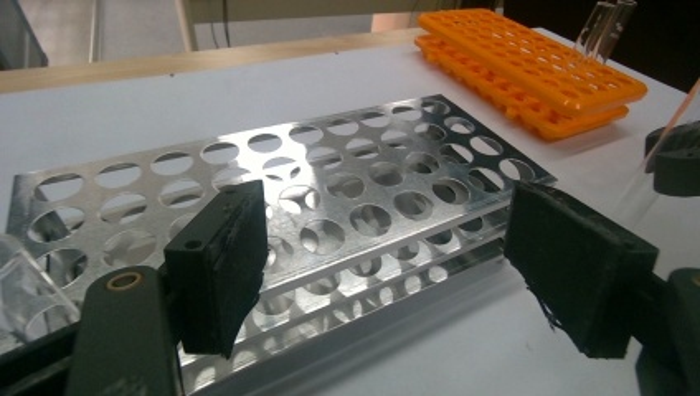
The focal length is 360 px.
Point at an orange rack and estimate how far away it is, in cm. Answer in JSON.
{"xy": [557, 91], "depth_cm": 32.9}
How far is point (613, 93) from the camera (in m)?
0.340
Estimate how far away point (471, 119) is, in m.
0.229
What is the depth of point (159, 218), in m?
0.147
